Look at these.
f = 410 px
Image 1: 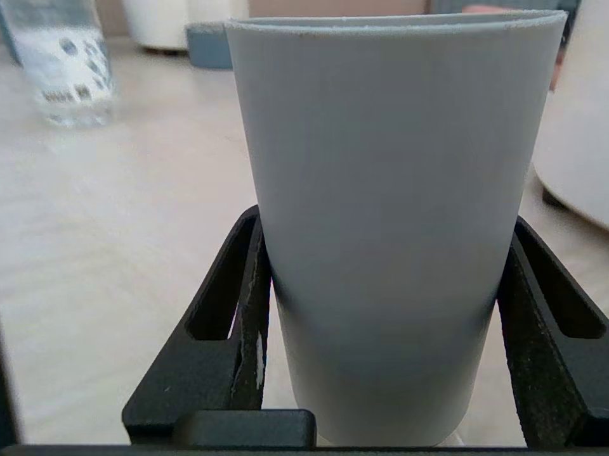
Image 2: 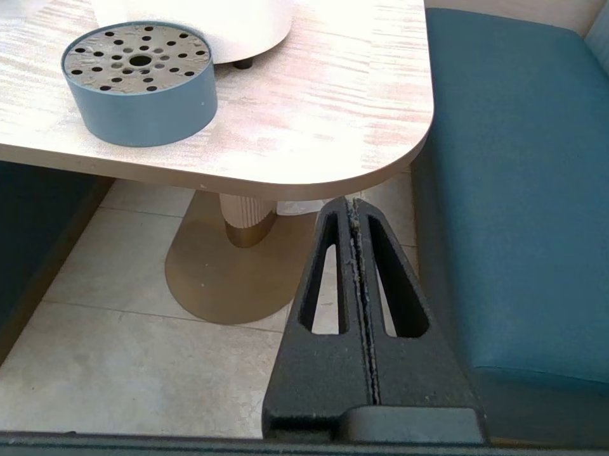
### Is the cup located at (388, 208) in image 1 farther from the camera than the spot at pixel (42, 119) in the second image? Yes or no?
No.

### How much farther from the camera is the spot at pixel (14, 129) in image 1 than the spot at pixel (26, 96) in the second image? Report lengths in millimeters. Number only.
58

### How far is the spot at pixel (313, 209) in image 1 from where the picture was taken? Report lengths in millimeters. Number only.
77

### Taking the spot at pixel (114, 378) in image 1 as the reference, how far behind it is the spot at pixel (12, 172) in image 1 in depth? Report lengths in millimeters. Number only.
171

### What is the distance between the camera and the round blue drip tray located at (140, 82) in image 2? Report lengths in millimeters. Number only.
320

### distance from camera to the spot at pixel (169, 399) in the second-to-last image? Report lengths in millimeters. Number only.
67

